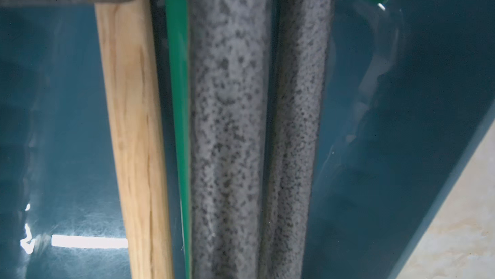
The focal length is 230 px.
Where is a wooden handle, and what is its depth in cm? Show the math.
Location: (135, 168)
Opposite edges: (118, 183), (166, 176)
Span in the image = √((166 − 118)² + (183 − 176)²) = 49 px
True span ≈ 2.4 cm
Depth = focal length × true span / span in the image = 230 × 2.4 / 49 = 11.3 cm
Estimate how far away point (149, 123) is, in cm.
11.0
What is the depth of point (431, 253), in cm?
24.3
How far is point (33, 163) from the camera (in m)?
0.150
